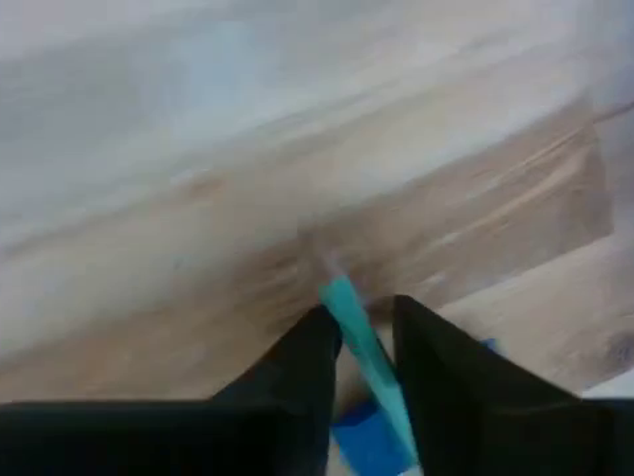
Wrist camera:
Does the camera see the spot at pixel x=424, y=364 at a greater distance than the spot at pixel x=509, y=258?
no

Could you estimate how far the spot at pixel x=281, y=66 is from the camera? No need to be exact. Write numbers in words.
eleven centimetres

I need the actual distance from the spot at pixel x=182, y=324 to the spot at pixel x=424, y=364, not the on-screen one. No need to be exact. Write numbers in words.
six centimetres

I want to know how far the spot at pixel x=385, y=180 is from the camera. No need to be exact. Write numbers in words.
eleven centimetres

